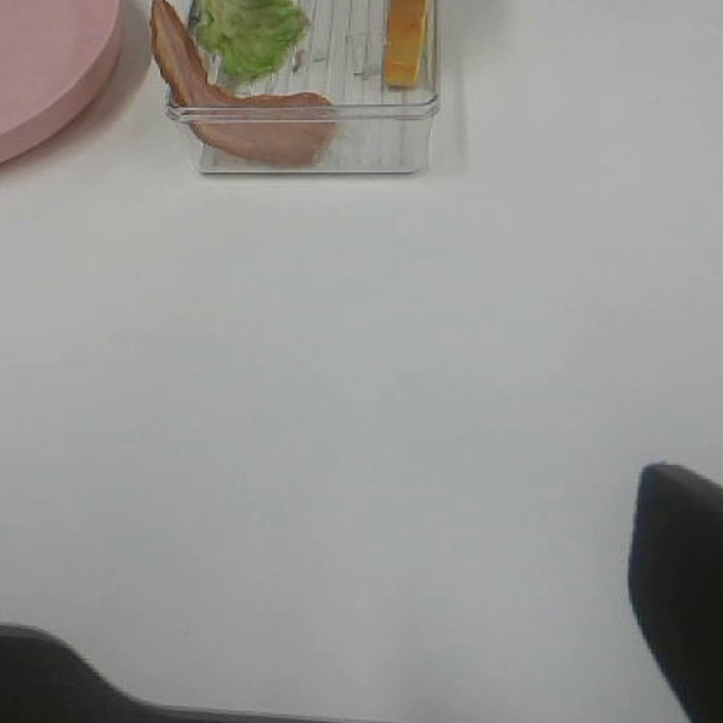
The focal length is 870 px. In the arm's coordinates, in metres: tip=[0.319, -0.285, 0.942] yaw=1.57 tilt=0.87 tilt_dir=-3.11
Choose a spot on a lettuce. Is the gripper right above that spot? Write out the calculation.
Lettuce: pixel (241, 6)
Where the gripper would land: (296, 699)
Offset right in the picture ≈ -0.023 m
Offset up in the picture ≈ 0.343 m
Picture right, in the arm's axes = (cos(yaw), sin(yaw)) = (cos(1.57), sin(1.57)) = (0.001, 1.000)
Picture up, in the arm's axes = (-sin(yaw), cos(yaw)) = (-1.000, 0.001)
Move = offset right * picture right + offset up * picture up = -0.023 * (0.001, 1.000) + 0.343 * (-1.000, 0.001) = (-0.343, -0.023) m
Goal = tip + move = (0.319, -0.285) + (-0.343, -0.023) = (-0.024, -0.308) m
Distance to move = sqrt((-0.343)^2 + (-0.023)^2) = 0.344 m
Lined up (within 0.02 m)? 0.344 >= 0.02, so no
